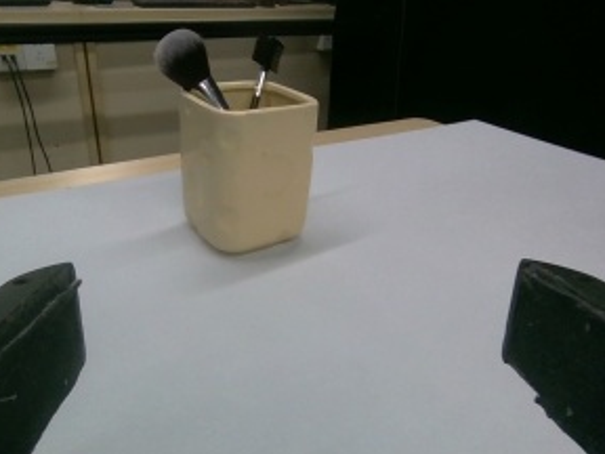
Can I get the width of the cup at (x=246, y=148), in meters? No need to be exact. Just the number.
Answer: 0.10
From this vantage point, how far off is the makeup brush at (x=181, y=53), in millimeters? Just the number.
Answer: 307
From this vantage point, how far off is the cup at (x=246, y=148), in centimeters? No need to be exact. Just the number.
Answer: 30
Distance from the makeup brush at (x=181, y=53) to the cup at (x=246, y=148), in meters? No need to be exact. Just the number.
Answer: 0.08
